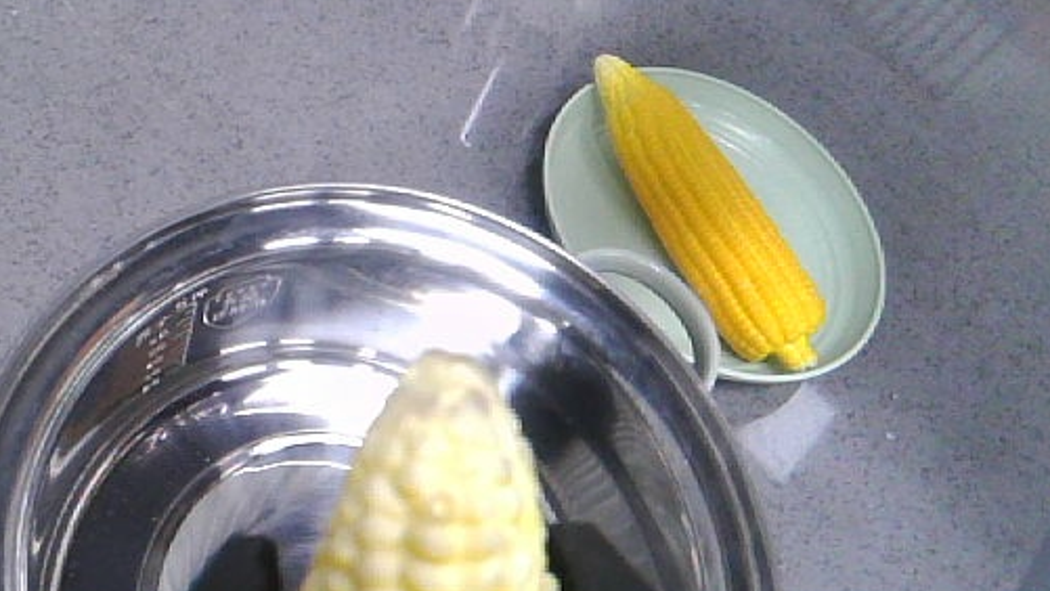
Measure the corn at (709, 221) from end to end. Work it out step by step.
True size ≈ 19.2 cm
Edge pixels: (600, 57), (805, 365)
Size in pixels = √((805 − 600)² + (365 − 57)²) = 370 px
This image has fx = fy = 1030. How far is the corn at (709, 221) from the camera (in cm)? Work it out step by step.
Distance from the camera = focal length × true size ÷ size in pixels = 1030 × 19.2 ÷ 370 = 53.4 cm
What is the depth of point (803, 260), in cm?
56.8
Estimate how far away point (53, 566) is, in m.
0.316
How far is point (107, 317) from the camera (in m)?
0.304
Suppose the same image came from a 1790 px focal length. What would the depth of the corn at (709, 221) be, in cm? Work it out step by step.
Distance from the camera = focal length × true size ÷ size in pixels = 1790 × 19.2 ÷ 370 = 92.9 cm
